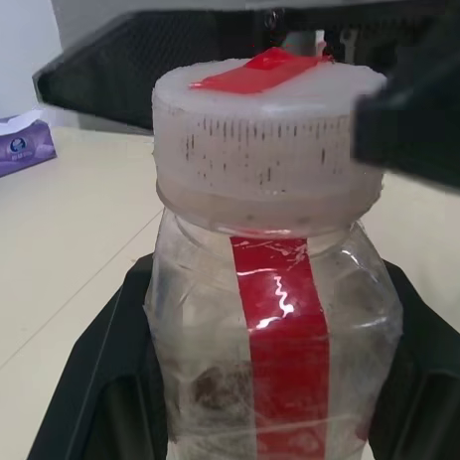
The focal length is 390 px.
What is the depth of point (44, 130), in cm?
61.6
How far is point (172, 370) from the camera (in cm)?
6.1
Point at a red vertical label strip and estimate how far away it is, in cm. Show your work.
Location: (287, 328)
Opposite edges: (251, 352), (328, 342)
Span in pixels = sqrt((328 - 251)**2 + (352 - 342)**2) = 78 px
Real span ~ 1.1 cm
Depth = focal length * real span / span in pixels = 390 * 1.1 / 78 = 5.5 cm
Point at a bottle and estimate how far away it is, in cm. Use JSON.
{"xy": [265, 330], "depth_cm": 5.6}
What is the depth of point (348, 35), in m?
0.103
